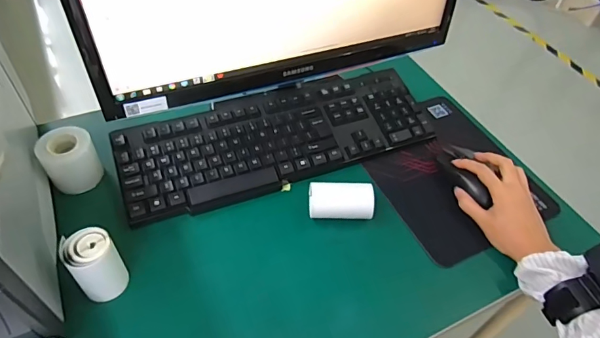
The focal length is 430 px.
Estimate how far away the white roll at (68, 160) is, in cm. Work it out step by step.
Opposite edges: (56, 128), (82, 193)
Real size ≈ 9.0 cm
Apparent size = √((82 − 56)² + (193 − 128)²) = 70 px
Depth = focal length × real size ÷ apparent size = 430 × 9.0 ÷ 70 = 55.3 cm
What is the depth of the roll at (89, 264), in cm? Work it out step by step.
Opposite edges: (77, 231), (111, 300)
Real size ≈ 8.2 cm
Apparent size = √((111 − 77)² + (300 − 231)²) = 77 px
Depth = focal length × real size ÷ apparent size = 430 × 8.2 ÷ 77 = 45.8 cm
